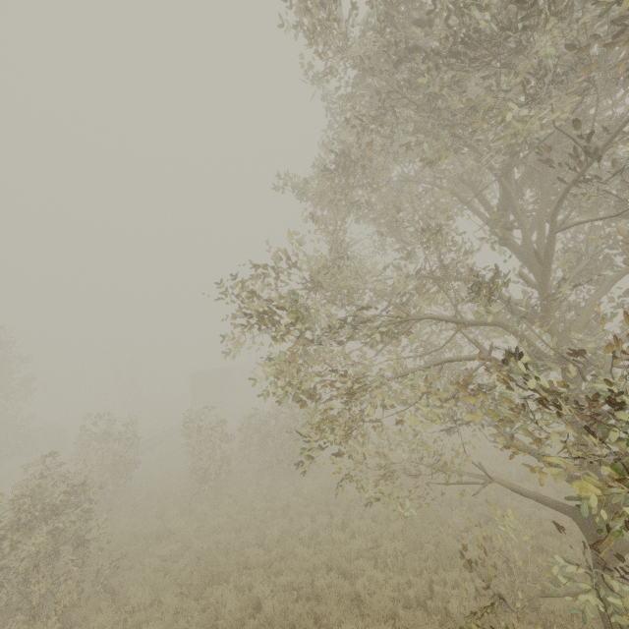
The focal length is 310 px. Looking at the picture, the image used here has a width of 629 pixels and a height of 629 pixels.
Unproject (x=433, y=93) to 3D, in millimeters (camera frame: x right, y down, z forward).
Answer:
(1849, -3417, 4871)

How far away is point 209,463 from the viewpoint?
15.3m

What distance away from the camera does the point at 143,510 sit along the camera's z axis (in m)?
13.9

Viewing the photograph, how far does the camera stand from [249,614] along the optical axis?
8.02 metres

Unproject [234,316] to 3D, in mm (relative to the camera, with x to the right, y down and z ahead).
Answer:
(-1563, 48, 6137)

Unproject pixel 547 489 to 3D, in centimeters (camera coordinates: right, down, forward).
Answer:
(849, 638, 1145)

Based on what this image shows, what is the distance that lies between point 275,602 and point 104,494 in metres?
12.0

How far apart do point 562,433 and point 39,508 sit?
12.9m

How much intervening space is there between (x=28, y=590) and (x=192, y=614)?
14.4 ft

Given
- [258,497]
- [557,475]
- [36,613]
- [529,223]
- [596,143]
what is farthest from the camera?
[258,497]

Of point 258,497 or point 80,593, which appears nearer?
point 80,593

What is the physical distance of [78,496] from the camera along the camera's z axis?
9891 mm

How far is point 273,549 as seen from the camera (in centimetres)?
1088

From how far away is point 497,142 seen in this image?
4.36 m

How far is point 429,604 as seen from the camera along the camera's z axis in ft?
25.4

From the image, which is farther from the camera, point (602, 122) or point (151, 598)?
point (151, 598)

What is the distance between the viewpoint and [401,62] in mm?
4859

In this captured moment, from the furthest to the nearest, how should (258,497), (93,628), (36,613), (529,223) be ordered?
1. (258,497)
2. (36,613)
3. (93,628)
4. (529,223)

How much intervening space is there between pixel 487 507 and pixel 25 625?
1370cm

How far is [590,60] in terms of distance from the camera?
13.6 feet

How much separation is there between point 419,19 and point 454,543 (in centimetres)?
1258

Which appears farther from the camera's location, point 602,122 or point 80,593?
point 80,593
